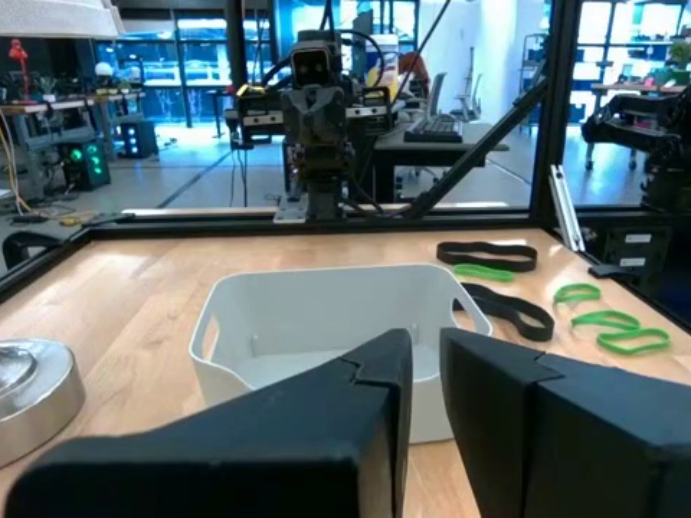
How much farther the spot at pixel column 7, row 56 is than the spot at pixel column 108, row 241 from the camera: 279 cm.
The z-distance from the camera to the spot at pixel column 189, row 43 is 402 cm.
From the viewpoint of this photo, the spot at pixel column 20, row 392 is 33 cm away.
